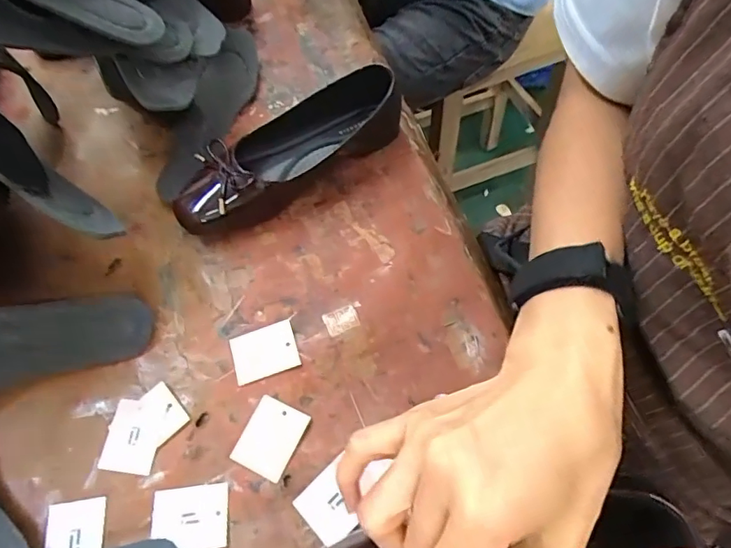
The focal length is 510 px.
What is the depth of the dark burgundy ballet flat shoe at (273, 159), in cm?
47.1
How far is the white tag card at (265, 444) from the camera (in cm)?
36.6
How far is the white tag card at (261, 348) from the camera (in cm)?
39.7
